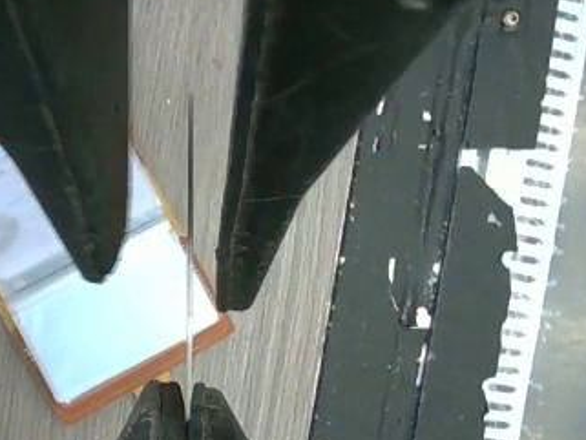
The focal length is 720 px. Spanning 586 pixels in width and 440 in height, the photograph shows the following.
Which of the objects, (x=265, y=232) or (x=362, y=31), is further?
(x=265, y=232)

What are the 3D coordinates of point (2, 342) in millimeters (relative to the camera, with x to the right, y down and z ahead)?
(-151, 63, 354)

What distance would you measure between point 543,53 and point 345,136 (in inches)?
15.79

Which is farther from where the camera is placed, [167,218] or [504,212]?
[504,212]

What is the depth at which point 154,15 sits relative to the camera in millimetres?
388

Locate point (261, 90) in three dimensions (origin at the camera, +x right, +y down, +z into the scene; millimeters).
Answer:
(-3, -13, 74)

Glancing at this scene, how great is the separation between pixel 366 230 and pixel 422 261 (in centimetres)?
3.8

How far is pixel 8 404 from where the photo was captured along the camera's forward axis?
1.154 ft

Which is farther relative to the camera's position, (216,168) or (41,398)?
(216,168)

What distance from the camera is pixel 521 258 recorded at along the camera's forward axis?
0.438m

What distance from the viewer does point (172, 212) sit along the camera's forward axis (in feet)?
1.247

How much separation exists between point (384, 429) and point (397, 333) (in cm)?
5.6

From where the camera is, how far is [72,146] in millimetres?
84

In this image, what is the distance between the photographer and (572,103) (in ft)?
1.486

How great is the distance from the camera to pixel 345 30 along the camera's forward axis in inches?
2.60

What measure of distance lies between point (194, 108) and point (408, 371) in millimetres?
190

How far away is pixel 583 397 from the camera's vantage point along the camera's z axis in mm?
445

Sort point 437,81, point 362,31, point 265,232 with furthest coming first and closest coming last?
point 437,81
point 265,232
point 362,31

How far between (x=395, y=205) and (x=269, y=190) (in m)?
0.334

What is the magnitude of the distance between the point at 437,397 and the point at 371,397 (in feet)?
0.130

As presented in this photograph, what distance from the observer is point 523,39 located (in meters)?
0.446

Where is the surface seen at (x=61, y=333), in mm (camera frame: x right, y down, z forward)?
(-118, 57, 352)

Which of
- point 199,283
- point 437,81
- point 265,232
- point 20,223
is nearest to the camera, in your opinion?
point 265,232
